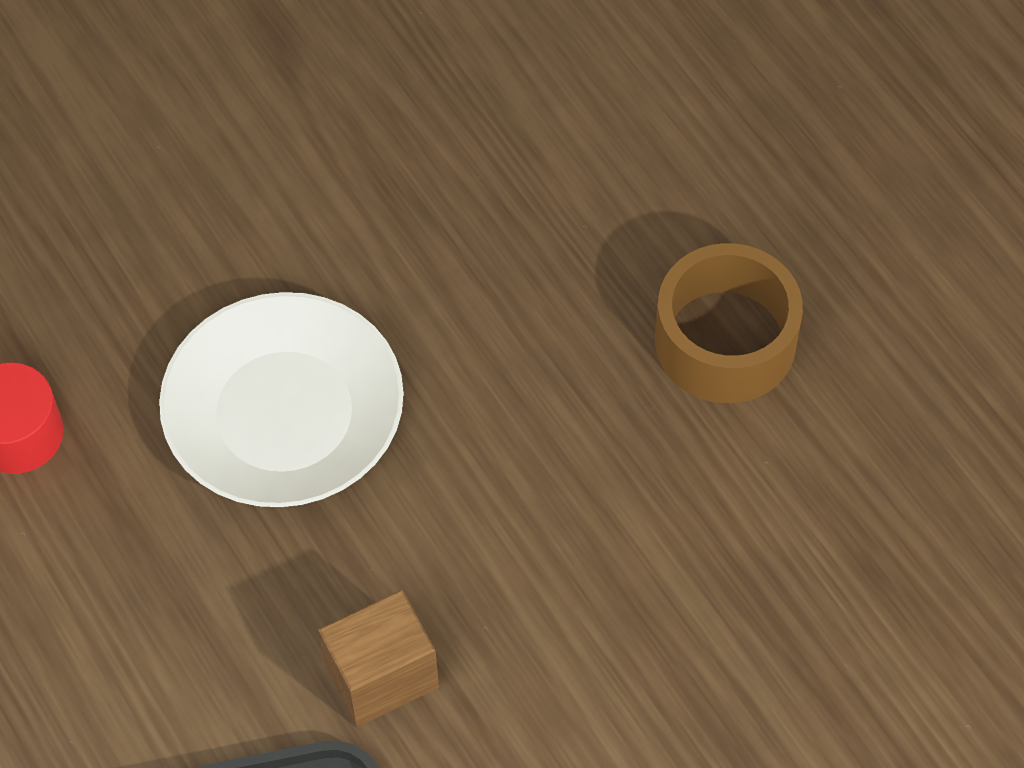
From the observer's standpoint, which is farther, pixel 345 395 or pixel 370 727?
pixel 345 395

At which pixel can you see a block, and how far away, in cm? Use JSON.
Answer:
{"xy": [379, 658], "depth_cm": 149.0}

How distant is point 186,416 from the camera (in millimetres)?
1624

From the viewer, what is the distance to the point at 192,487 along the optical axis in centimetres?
161.6

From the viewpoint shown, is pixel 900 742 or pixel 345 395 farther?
pixel 345 395

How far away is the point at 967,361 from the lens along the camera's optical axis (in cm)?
165.5

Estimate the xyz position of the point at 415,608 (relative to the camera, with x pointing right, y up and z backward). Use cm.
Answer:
(-6.1, -14.2, -157.4)

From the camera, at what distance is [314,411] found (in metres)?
1.637

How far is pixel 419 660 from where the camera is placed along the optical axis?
149.5cm

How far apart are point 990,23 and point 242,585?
0.675 m

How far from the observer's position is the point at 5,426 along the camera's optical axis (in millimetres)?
1589

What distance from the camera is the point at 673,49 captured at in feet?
5.837

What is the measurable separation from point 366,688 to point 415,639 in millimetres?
41

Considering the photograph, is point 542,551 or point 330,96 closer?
point 542,551

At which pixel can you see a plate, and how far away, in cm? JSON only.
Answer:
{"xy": [281, 399], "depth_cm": 164.2}

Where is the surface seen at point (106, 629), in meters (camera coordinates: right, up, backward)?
(-0.255, -0.154, -1.569)

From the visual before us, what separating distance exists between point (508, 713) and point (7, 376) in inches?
15.35

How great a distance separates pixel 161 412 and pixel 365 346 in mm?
140

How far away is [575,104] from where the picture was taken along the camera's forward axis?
1.757 m
